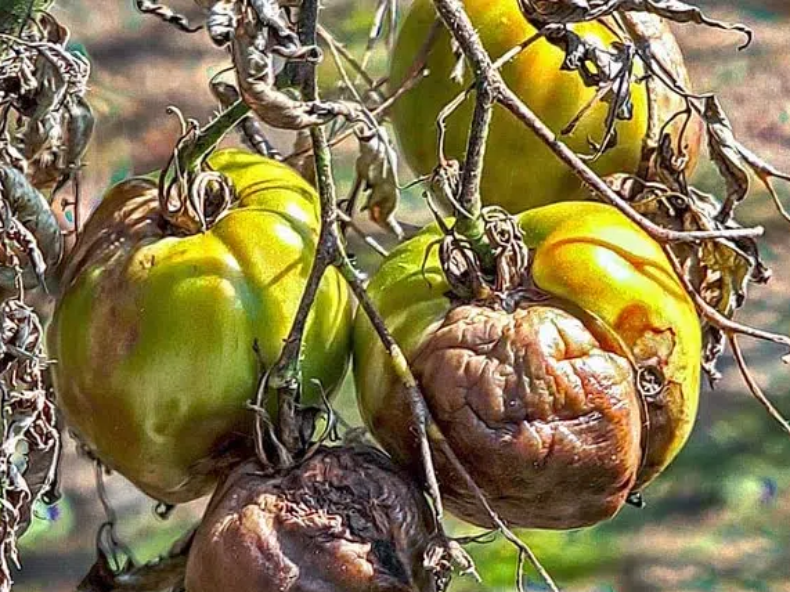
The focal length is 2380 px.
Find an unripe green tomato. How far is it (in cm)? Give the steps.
Pixel: (190, 324)
Opposite edges: (98, 457), (295, 172)
Apparent span = sqrt((295 - 98)^2 + (457 - 172)^2) = 346 px
Actual span: about 7.7 cm
Distance = focal length * actual span / apparent span = 2380 * 7.7 / 346 = 53.0 cm
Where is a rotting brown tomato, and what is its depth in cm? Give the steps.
Pixel: (540, 368)
Opposite edges: (357, 385), (700, 354)
Apparent span = sqrt((700 - 357)^2 + (385 - 354)^2) = 344 px
Actual span: about 7.3 cm
Distance = focal length * actual span / apparent span = 2380 * 7.3 / 344 = 50.5 cm
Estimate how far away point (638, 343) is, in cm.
52.1
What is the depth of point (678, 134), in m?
0.569
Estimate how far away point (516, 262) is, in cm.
51.3
